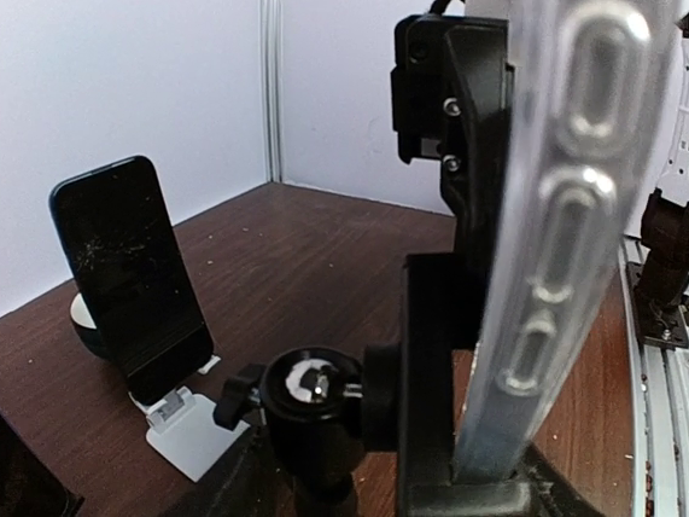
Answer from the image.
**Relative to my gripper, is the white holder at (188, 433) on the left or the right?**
left

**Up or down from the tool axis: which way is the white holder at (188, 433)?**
down

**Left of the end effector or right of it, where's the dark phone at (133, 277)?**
left

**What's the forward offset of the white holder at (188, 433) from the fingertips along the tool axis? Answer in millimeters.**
122 millimetres

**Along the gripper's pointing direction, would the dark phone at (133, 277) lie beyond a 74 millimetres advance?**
yes

